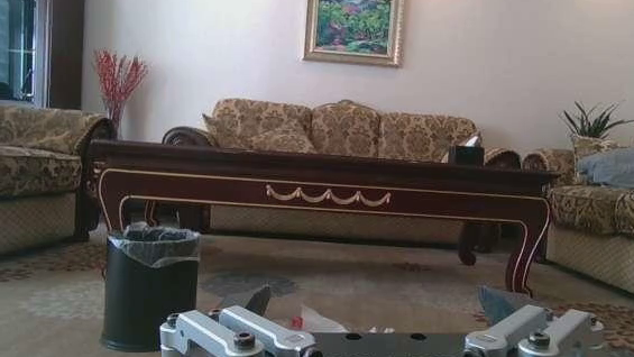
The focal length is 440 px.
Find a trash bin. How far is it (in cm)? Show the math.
Position in the image: (153, 261)
Edges: (106, 285), (195, 291)
Size in pixels = √((195 − 106)² + (291 − 285)²) = 89 px
True size ≈ 20.4 cm
Depth = focal length × true size / size in pixels = 440 × 20.4 / 89 = 100.9 cm
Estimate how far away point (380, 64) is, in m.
3.663
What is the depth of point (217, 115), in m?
3.321
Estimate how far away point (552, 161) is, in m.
2.497
